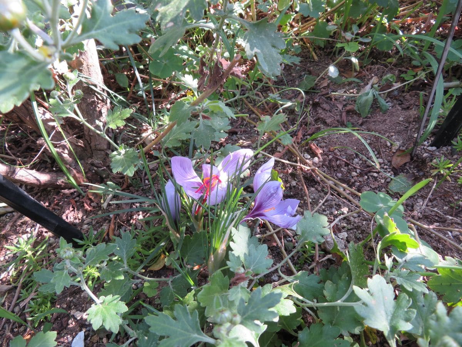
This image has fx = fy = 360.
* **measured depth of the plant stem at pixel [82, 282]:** 26.2 centimetres.
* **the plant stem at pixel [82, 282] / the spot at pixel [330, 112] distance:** 32.1 centimetres.
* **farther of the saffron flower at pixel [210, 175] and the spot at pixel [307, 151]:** The spot at pixel [307, 151].
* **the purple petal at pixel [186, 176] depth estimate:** 29.9 centimetres.
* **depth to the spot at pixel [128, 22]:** 19.8 centimetres.
